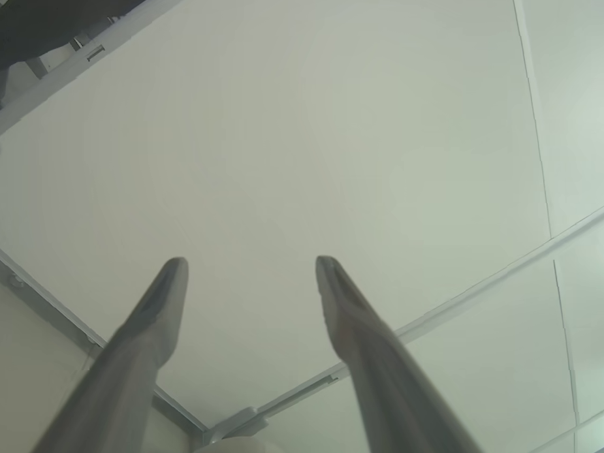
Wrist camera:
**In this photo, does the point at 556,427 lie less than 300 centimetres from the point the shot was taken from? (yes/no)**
Yes

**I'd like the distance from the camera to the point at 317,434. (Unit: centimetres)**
105.1

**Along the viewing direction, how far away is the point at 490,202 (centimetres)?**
82.5

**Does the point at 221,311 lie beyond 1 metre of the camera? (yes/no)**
No

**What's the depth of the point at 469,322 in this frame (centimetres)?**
98.1

